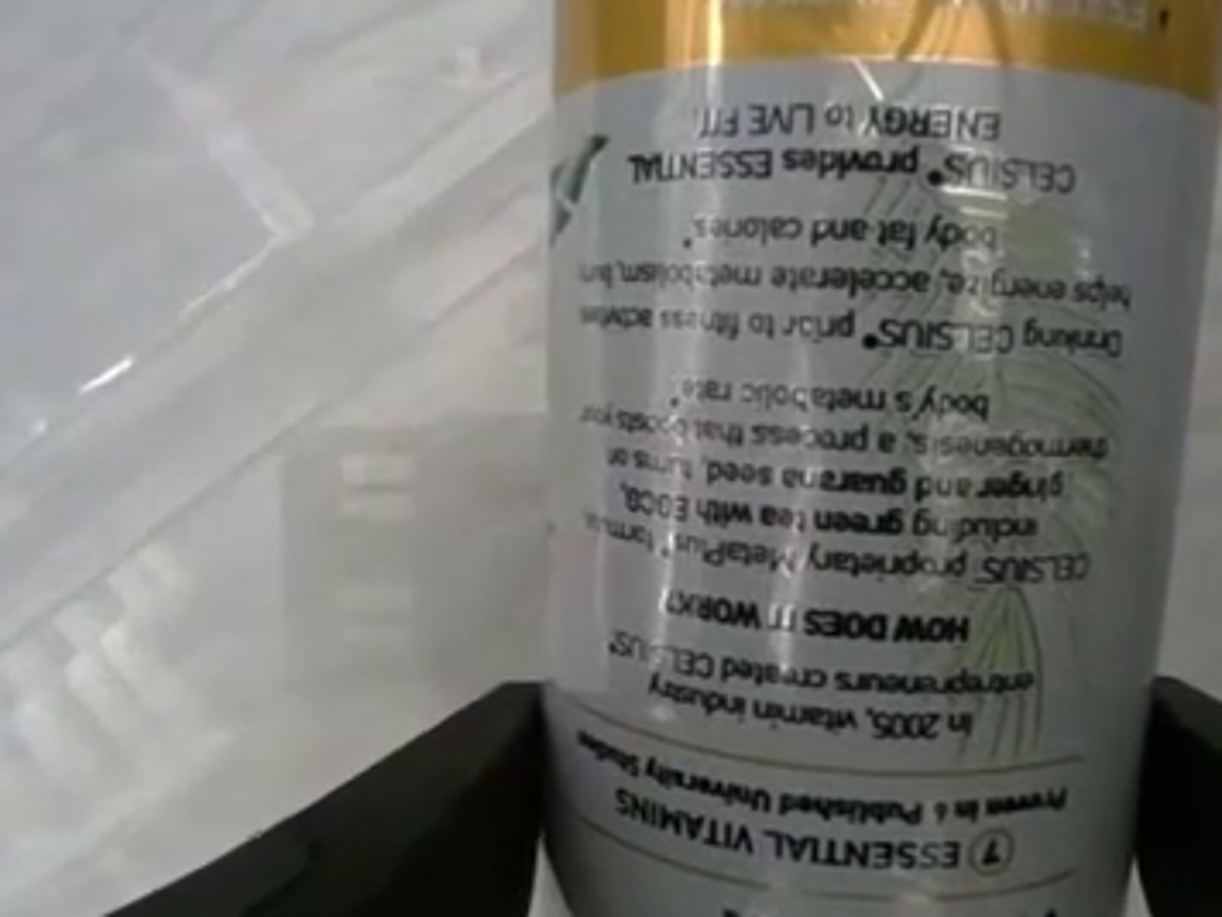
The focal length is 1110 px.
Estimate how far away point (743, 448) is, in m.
0.074
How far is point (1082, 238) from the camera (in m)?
0.073
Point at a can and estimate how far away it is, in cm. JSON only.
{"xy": [887, 91], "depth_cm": 6.9}
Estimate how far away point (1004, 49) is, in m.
0.069
